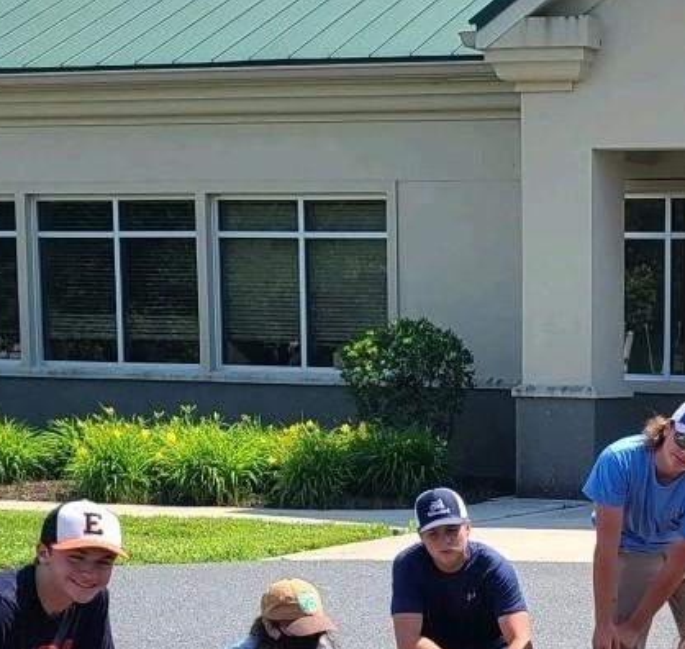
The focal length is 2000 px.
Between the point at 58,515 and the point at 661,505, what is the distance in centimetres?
304

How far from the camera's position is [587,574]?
1385 centimetres

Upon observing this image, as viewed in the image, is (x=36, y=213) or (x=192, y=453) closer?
(x=192, y=453)

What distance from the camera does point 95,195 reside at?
2283 cm

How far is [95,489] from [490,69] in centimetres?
568

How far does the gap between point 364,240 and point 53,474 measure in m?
4.10

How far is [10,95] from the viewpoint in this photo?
22.9m

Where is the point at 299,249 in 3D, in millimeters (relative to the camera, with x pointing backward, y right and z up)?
(-21802, -464, 799)

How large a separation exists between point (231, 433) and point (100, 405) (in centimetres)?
303

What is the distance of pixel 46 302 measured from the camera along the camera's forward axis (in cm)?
2333

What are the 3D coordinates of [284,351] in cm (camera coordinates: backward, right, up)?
(-2205, -64, -30)

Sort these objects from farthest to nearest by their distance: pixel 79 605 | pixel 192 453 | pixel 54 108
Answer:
pixel 54 108, pixel 192 453, pixel 79 605

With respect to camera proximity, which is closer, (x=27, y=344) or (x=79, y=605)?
(x=79, y=605)

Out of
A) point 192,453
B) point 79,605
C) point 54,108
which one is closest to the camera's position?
point 79,605

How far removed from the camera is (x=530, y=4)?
18.6 m

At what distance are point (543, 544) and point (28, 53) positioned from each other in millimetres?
10135

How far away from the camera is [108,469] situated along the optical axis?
19.6 meters

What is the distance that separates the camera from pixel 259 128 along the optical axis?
71.4 feet

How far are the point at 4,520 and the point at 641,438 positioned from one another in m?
9.75

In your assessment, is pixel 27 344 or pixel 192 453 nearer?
pixel 192 453

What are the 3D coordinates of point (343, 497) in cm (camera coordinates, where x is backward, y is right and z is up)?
(-1874, 0, -162)

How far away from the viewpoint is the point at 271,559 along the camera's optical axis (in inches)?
589

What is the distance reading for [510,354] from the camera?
2055 centimetres
